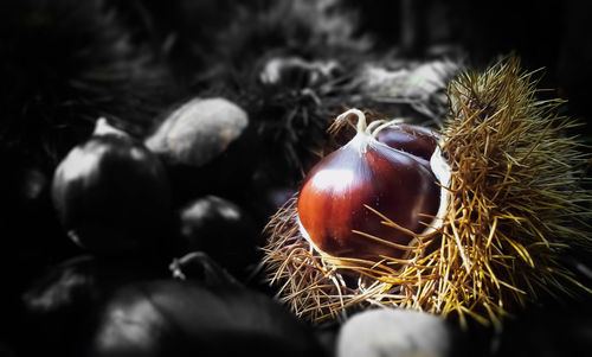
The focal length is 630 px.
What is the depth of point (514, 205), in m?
0.126
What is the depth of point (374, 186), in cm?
12.5
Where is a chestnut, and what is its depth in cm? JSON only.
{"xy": [368, 196], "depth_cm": 12.5}
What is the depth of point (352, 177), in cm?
12.7
